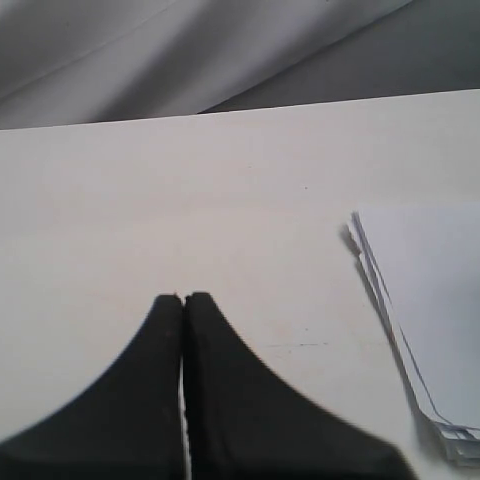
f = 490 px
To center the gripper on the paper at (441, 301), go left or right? Right.
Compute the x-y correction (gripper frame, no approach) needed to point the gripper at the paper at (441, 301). 0.176 m to the right / 0.100 m down.
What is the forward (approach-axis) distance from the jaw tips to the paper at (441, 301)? About 0.195 m.
